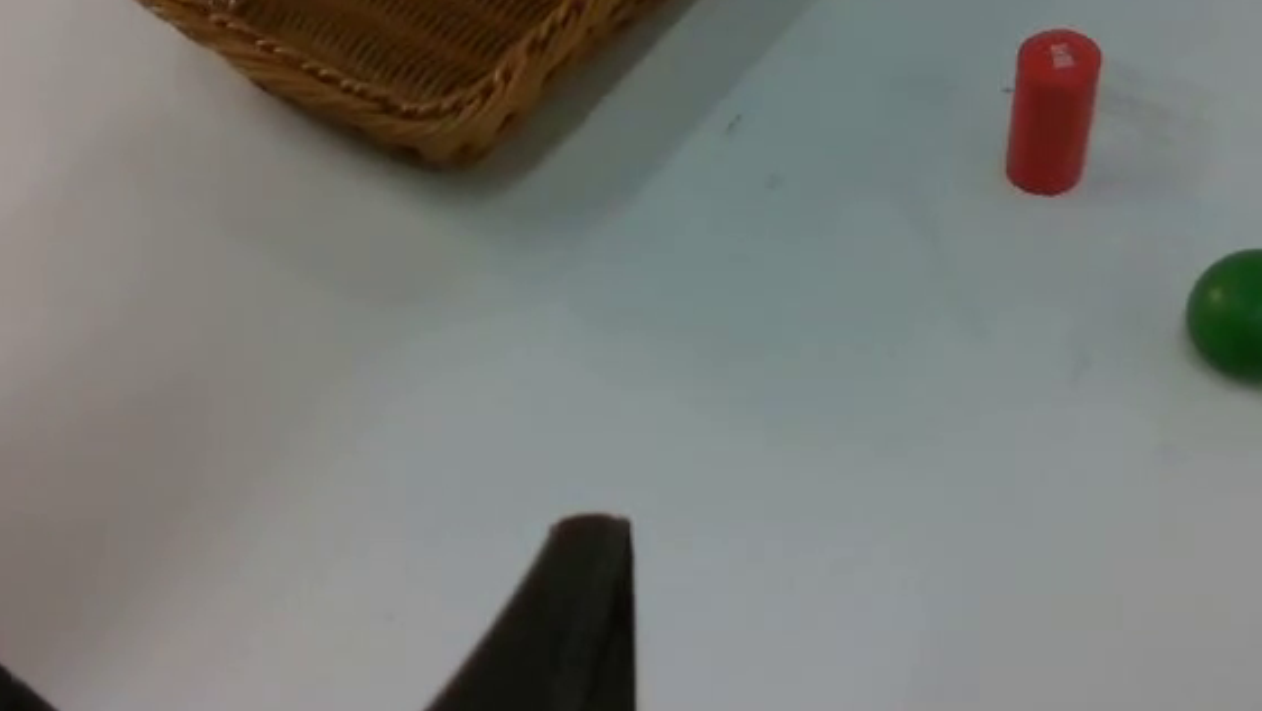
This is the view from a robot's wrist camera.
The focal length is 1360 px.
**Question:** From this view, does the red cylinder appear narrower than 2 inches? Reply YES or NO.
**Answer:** YES

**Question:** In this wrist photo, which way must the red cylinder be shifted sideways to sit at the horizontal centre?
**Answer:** left

